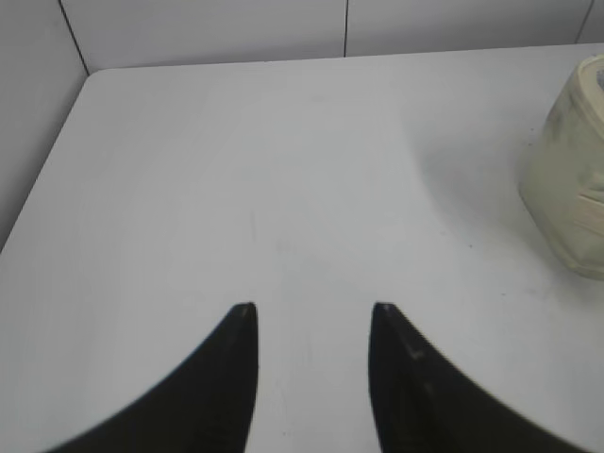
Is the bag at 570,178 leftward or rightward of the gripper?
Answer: Right
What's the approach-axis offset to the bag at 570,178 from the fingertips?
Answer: Approximately 0.264 meters
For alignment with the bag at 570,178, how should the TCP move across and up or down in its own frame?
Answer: Right 0.212 meters / down 0.035 meters
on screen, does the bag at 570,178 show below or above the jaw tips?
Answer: Above
